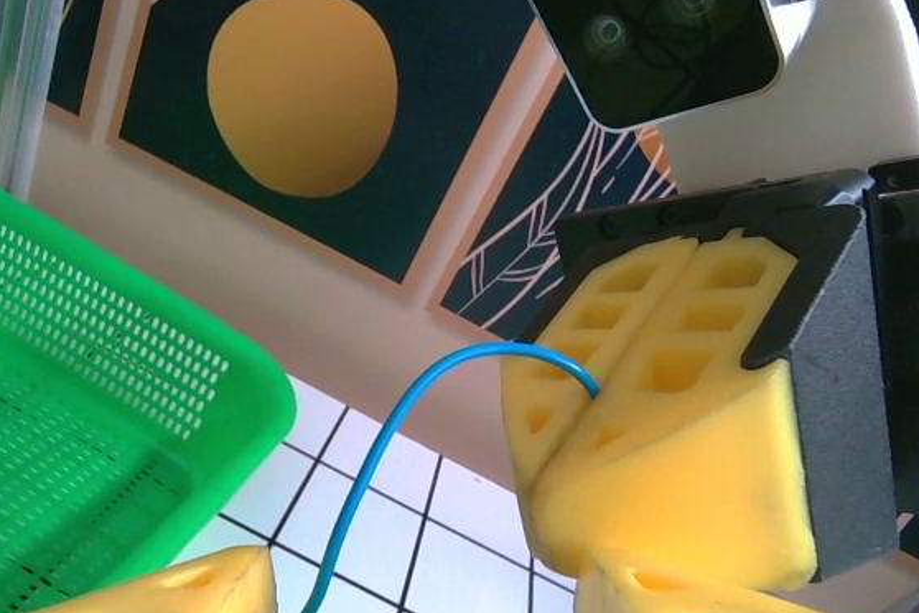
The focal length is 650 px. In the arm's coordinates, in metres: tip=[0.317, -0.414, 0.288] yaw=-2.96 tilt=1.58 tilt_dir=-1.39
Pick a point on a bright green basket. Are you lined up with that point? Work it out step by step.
Bright green basket: at (79, 417)
Spot straight below the gripper: below the image
Gap right in the image ≈ -0.144 m
Gap up in the image ≈ 0.312 m
Image right, in the arm's axes = (cos(yaw), sin(yaw)) = (cos(-2.96), sin(-2.96)) = (-0.984, -0.181)
Image up, in the arm's axes = (-sin(yaw), cos(yaw)) = (0.181, -0.984)
Move = gap right × image right + gap up × image up = -0.144 × (-0.984, -0.181) + 0.312 × (0.181, -0.984) = (0.198, -0.281) m
Goal = tip + move = (0.317, -0.414) + (0.198, -0.281) = (0.515, -0.695) m
Length of the move = √(0.198² + (-0.281)²) = 0.344 m
Lined up (within 0.02 m)? 0.344 ≥ 0.02, so no
